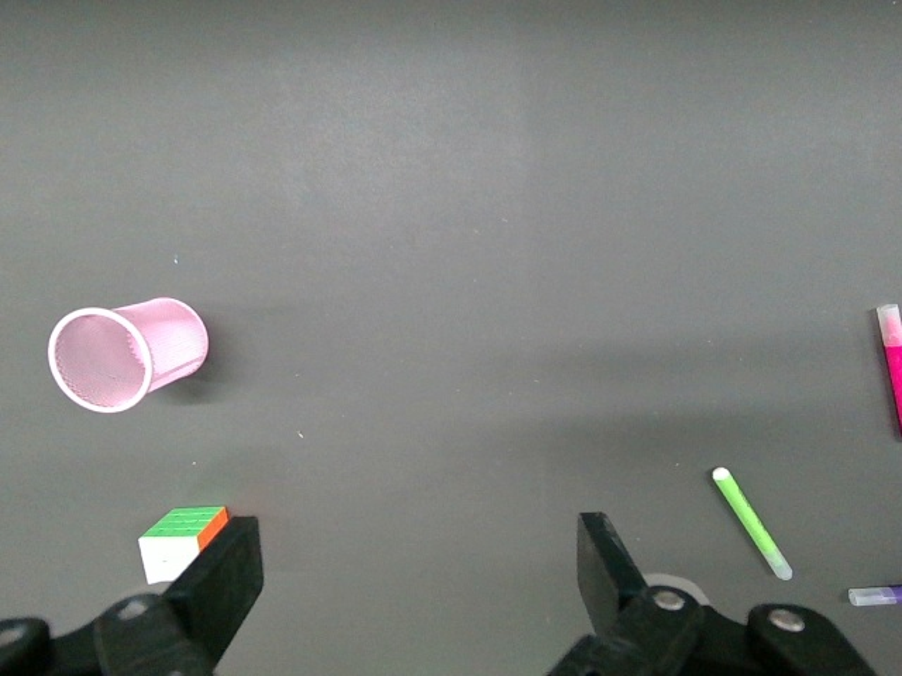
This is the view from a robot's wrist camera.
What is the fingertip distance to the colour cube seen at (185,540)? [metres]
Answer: 0.447 metres
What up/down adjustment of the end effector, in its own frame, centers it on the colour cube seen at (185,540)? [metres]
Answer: down by 0.155 metres
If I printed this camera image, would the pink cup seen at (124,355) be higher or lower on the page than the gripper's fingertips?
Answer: higher
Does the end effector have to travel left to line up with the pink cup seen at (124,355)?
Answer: yes
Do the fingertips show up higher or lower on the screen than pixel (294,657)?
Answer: higher
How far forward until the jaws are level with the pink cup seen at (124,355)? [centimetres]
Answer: 33.3 centimetres
